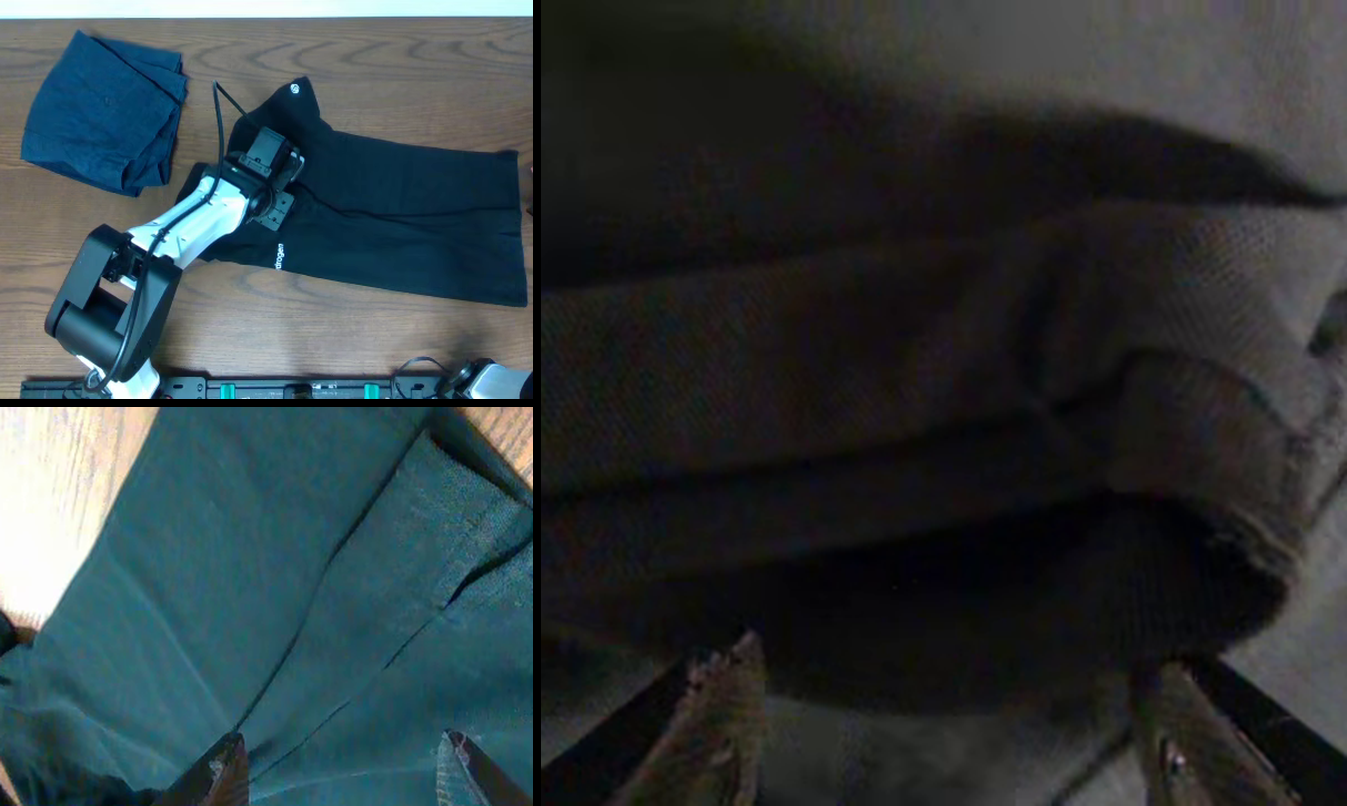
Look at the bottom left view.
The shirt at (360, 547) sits 13.0 cm from the gripper's fingertips.
